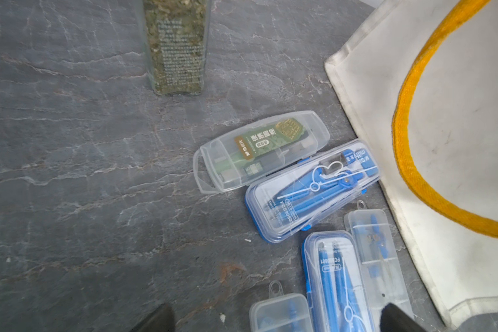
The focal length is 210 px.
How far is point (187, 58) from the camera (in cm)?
15.9
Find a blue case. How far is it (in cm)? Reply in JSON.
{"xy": [303, 193], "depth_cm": 19.0}
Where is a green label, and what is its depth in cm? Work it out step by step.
Pixel: (265, 138)
Opposite edges: (266, 126), (275, 149)
Span in the image = √((275 − 266)² + (149 − 126)²) = 25 px
True span ≈ 2.2 cm
Distance = focal length × true span / span in the image = 210 × 2.2 / 25 = 18.5 cm
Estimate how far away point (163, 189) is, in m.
0.16
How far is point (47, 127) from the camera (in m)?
0.15
